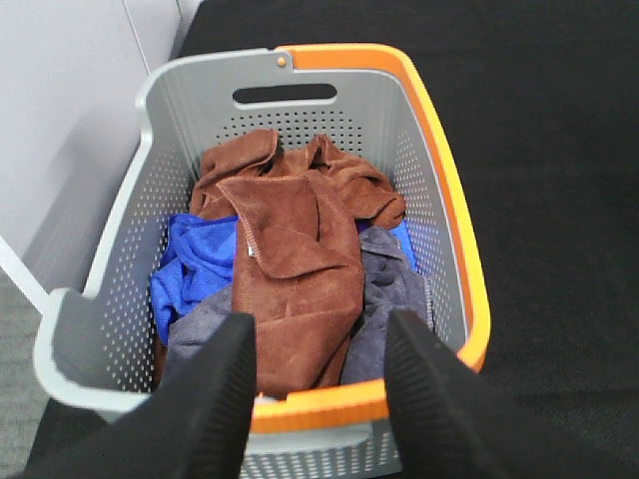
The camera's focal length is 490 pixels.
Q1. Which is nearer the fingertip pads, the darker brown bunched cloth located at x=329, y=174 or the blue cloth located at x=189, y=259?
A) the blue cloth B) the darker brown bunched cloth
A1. A

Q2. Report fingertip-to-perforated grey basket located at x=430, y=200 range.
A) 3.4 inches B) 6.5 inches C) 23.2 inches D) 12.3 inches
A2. D

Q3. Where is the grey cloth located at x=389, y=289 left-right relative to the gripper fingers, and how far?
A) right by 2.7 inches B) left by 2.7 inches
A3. A

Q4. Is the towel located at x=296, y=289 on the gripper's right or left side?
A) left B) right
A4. A

